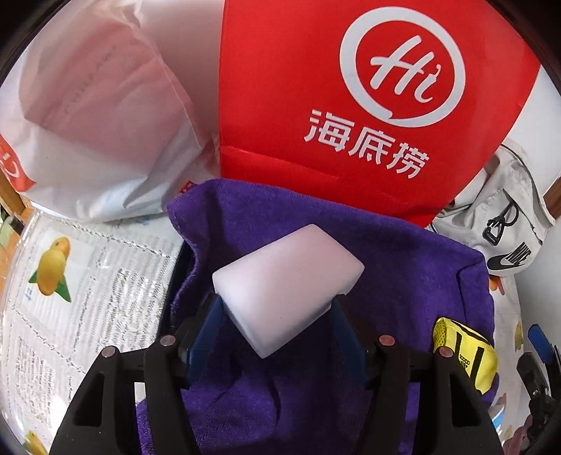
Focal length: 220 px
The direct distance between the purple cloth at (295, 400) and the white plastic bag at (125, 108) works out to 221 mm.
The span of the white foam block from edge to edge is 52 mm.
Looking at the purple cloth and the white plastic bag at (125, 108), the one further back is the purple cloth.
